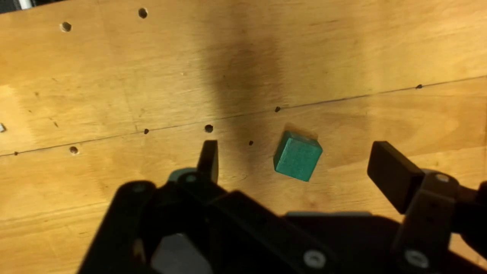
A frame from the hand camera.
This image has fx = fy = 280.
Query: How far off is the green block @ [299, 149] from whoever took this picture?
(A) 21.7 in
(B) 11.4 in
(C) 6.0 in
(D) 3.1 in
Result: B
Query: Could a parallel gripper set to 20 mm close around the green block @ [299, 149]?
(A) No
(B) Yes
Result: A
